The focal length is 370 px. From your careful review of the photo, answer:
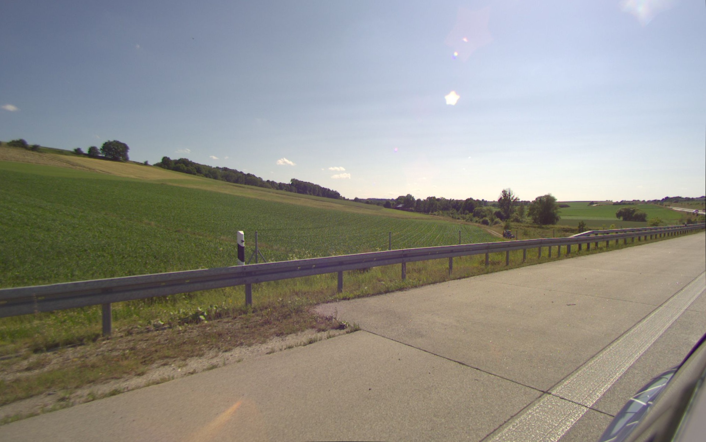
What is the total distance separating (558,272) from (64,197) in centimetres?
8921

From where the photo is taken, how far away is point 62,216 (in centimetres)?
5121

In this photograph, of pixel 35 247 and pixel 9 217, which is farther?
pixel 9 217

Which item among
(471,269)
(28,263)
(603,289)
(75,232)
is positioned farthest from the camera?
(75,232)

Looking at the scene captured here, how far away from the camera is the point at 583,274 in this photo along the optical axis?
971cm

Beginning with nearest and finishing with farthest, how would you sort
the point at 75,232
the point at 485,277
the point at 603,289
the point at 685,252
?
the point at 603,289
the point at 485,277
the point at 685,252
the point at 75,232

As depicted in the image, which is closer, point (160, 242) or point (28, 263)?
point (28, 263)

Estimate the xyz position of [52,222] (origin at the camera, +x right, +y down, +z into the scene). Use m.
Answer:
(-37.18, 0.68, 45.93)

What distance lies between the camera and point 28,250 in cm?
3255

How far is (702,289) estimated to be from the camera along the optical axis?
25.2ft

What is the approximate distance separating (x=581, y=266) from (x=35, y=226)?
175 ft

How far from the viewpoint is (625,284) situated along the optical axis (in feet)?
26.8

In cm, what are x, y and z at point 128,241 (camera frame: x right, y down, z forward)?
(-2553, 270, 4241)

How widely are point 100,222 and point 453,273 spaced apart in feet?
186

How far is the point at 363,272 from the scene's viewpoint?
9245 mm

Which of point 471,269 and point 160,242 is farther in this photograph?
point 160,242

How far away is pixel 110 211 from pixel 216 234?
23405mm

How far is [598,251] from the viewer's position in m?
16.2

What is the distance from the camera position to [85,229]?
4496 cm

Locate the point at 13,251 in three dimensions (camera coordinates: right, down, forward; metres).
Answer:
(-29.03, 2.88, 31.61)

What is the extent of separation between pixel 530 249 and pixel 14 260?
37.8 meters

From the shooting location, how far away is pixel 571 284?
8208 mm

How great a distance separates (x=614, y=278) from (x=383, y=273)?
5.70 meters
